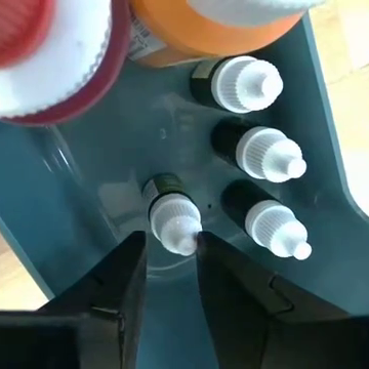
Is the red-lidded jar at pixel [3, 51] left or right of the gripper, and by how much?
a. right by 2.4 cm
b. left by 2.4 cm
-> b
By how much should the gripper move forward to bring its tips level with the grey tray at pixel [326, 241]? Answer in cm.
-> 1.6 cm.
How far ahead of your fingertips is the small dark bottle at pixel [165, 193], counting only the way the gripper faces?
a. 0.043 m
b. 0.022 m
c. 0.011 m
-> b
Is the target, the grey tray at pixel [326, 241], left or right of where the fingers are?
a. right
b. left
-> a
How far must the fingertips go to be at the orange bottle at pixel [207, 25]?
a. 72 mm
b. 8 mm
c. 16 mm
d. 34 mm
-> a
